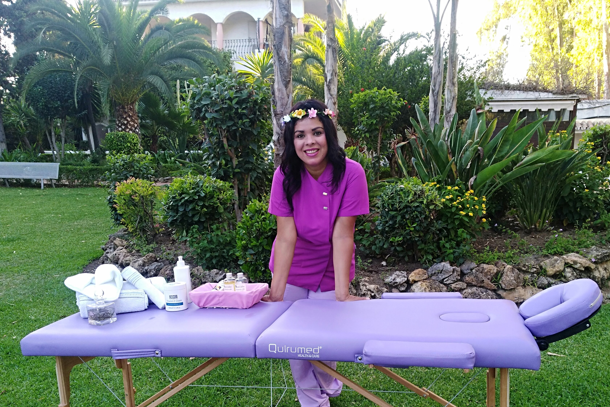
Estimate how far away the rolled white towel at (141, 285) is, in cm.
239.5
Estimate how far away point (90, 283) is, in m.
2.310
